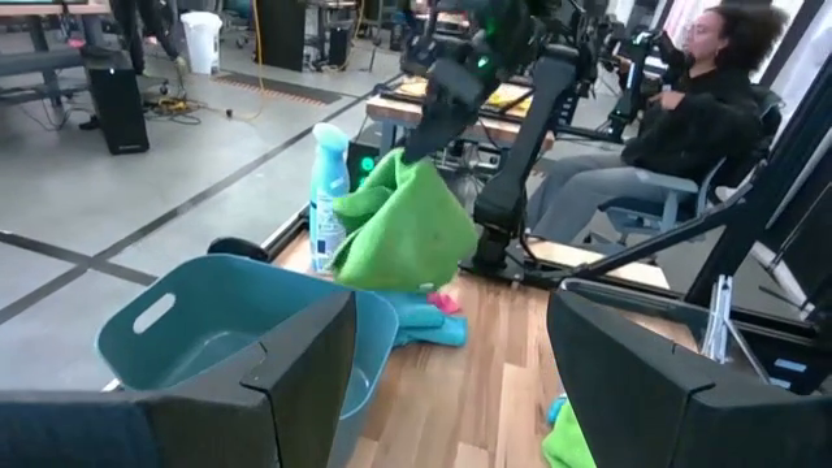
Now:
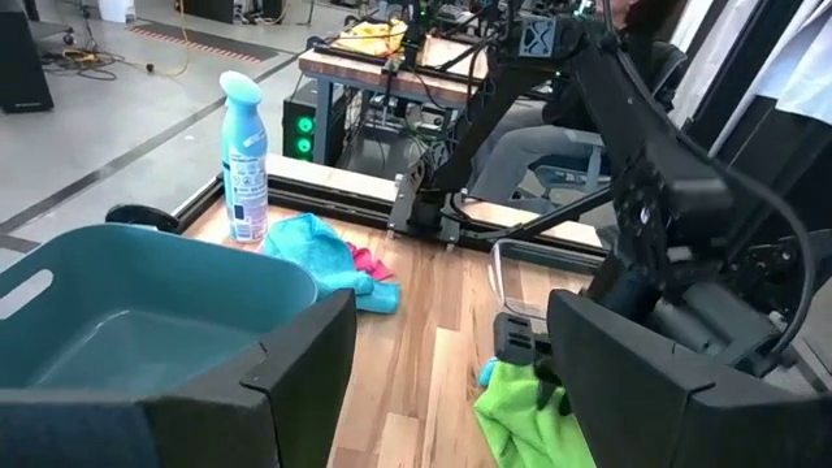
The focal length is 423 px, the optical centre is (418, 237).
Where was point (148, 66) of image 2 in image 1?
[228, 112]
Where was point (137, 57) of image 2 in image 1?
[218, 104]
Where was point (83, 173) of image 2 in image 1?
[169, 208]
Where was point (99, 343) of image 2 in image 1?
[204, 360]
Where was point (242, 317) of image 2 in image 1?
hidden
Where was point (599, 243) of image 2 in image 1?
[667, 285]
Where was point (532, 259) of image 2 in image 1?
[599, 299]
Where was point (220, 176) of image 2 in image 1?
[303, 213]
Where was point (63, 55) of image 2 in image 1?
[159, 103]
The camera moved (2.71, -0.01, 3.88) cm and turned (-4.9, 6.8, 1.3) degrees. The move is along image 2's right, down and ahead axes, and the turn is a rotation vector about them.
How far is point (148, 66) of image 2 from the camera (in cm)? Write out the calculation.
In image 1: (228, 112)
Lens distortion: small
With the camera's turn undone = (228, 112) rotated by (4.9, -6.8, -1.3) degrees = (153, 67)
Disparity in x = 153 - 148 = 5 px, too small to triangulate
Depth by eye ≈ 370.0 cm
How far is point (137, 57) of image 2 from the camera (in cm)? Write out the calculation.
In image 1: (218, 104)
Lens distortion: small
With the camera's turn undone = (218, 104) rotated by (4.9, -6.8, -1.3) degrees = (141, 58)
Disparity in x = 141 - 137 = 4 px, too small to triangulate
Depth by eye ≈ 380.2 cm
